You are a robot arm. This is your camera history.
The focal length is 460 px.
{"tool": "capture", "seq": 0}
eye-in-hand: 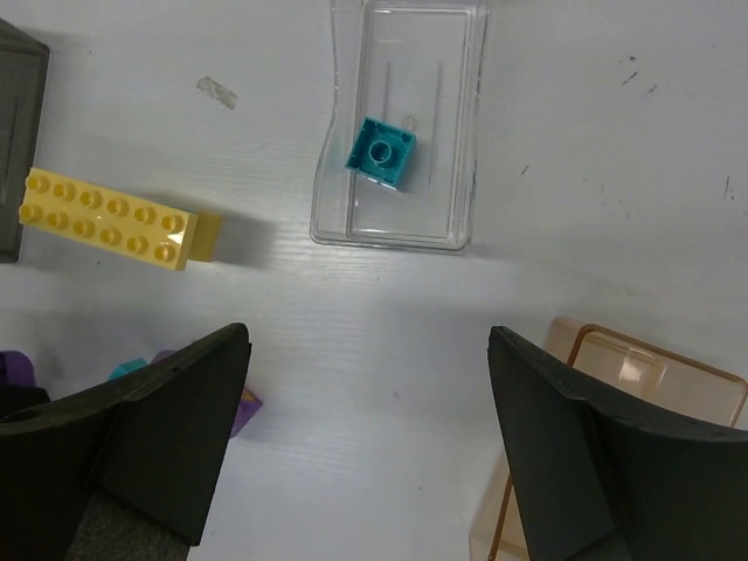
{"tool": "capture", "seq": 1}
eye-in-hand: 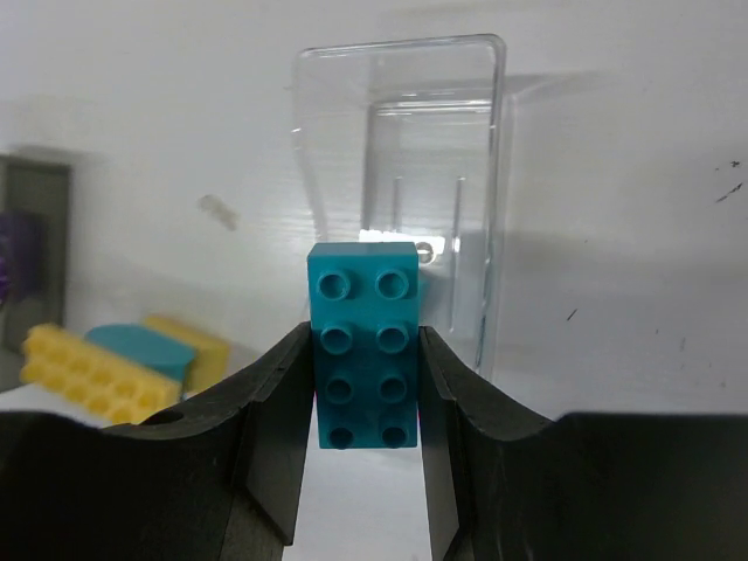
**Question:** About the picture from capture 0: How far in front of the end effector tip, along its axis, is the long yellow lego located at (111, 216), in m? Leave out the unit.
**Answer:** 0.097

